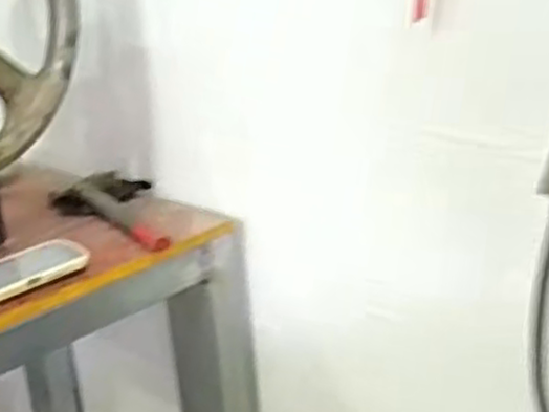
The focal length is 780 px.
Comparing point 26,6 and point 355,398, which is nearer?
point 355,398

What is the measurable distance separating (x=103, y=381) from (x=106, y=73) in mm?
585

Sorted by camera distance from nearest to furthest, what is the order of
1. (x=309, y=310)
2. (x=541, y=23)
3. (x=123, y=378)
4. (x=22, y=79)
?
(x=541, y=23), (x=22, y=79), (x=309, y=310), (x=123, y=378)

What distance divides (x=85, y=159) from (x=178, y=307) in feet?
1.133

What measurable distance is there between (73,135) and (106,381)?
0.459 meters

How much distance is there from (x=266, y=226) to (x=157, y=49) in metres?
0.283

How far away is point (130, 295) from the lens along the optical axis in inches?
35.11

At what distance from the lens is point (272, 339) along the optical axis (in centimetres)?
104.5

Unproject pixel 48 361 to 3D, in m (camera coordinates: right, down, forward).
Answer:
(-0.425, 0.292, 1.432)

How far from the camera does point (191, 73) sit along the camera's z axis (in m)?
1.006

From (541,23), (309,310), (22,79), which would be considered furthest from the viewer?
(309,310)

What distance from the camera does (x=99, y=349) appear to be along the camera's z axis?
138.6 cm

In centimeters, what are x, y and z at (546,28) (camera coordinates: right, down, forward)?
(22.9, -14.9, 69.0)

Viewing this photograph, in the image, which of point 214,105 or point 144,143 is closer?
point 214,105

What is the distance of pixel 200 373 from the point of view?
1.032 metres

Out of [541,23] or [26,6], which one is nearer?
[541,23]

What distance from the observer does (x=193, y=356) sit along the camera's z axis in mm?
1044

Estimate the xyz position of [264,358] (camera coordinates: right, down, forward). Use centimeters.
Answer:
(-1.4, 20.8, 106.5)

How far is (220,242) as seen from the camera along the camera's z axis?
0.960m

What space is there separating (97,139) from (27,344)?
0.468 metres

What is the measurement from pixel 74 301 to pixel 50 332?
4.2 centimetres

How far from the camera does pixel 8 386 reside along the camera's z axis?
5.708 ft

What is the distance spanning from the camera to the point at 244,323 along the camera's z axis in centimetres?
102.7
